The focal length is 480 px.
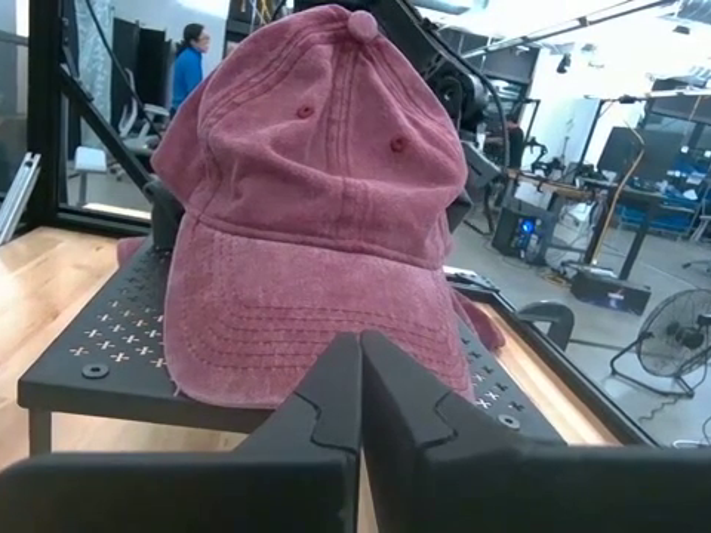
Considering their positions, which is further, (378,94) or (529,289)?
(529,289)

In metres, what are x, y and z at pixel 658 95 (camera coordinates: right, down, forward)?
(3.062, -1.739, 5.149)

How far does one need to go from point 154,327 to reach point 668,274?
5523 millimetres

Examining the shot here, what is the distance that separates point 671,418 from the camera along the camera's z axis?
101.87 inches

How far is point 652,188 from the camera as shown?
14.089 feet

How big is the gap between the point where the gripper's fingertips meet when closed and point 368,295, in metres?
0.086

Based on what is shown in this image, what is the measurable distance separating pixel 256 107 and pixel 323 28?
6.1 centimetres

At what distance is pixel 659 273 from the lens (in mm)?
4797

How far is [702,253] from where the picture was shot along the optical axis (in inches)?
208.84

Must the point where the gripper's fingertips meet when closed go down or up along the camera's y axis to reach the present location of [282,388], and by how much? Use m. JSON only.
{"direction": "down", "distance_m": 0.024}

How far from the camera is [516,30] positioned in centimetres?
533.6

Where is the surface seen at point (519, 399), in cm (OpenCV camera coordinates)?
(7.6, 6.3, 23.3)

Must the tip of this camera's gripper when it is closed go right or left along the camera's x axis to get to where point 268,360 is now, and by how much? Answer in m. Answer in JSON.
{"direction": "left", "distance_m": 0.032}

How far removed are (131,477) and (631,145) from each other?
16.422 ft

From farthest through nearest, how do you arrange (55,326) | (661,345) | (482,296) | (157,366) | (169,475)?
(661,345)
(482,296)
(55,326)
(157,366)
(169,475)

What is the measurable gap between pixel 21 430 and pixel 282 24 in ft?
1.027

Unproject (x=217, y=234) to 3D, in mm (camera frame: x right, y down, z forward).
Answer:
(-63, -14, 214)

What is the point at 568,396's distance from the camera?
55.0 cm

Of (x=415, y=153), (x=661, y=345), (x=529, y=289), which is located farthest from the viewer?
(x=529, y=289)

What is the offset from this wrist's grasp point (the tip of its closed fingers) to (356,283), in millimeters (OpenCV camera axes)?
(-1, -12, 88)

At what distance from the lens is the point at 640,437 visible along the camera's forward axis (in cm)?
47.5

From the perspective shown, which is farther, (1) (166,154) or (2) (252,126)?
(1) (166,154)

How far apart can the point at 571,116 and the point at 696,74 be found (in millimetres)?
1156

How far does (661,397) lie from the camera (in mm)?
2790

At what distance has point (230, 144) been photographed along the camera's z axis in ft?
0.700

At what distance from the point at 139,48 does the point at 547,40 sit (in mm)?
4528

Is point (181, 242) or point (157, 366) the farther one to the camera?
point (181, 242)
